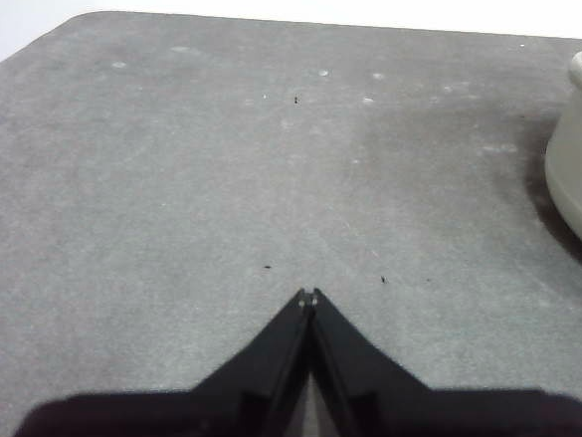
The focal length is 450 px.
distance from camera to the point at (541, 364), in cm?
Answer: 23.2 cm.
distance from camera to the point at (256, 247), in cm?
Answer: 29.5 cm.
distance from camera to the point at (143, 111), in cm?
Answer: 43.7 cm.
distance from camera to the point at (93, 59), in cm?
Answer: 53.6 cm.
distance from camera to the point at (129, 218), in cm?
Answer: 31.5 cm.
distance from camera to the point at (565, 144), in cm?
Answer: 29.1 cm.
